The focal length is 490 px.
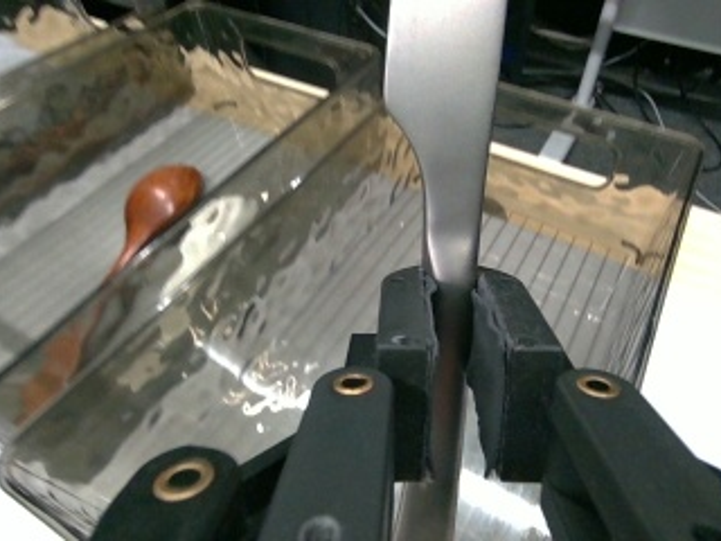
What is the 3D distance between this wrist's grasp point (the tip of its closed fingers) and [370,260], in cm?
17.0

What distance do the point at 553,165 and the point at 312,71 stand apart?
169mm

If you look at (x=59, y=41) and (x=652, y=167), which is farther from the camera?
(x=59, y=41)

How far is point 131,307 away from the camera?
19.8 cm

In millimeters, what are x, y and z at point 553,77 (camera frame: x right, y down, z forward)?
(645, -645, 1588)

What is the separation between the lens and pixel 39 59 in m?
0.300

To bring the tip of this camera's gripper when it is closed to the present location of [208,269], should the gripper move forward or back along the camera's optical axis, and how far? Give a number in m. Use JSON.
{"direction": "forward", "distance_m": 0.094}

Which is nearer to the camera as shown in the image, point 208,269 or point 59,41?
point 208,269

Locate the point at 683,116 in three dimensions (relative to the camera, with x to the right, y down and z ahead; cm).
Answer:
(100.2, -48.0, 143.6)

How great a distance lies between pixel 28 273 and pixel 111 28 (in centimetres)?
16.5

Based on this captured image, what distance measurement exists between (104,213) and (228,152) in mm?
90

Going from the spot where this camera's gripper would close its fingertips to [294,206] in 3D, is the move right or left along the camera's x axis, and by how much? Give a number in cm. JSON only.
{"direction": "left", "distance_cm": 4.7}

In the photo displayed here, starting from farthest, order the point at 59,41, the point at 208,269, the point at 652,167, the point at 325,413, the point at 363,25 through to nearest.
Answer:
the point at 363,25
the point at 59,41
the point at 652,167
the point at 208,269
the point at 325,413

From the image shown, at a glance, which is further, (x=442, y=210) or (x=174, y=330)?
(x=174, y=330)

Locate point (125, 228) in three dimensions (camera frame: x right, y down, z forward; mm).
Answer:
(-145, -26, 314)

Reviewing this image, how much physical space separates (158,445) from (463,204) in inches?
7.61

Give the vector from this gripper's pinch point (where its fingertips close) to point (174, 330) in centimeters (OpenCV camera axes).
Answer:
(-9.3, 1.8, 9.6)

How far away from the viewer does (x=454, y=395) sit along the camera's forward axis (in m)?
0.099

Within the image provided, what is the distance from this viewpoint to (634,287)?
247 millimetres

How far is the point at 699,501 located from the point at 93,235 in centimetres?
33.3

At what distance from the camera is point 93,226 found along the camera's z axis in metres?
0.316

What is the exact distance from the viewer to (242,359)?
9.71 inches

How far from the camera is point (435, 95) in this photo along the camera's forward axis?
0.084 metres

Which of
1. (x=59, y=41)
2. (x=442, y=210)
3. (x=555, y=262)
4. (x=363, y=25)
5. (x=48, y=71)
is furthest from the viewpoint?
(x=363, y=25)

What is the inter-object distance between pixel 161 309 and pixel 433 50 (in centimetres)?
15.8

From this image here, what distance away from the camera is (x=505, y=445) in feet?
0.238

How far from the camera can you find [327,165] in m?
0.233
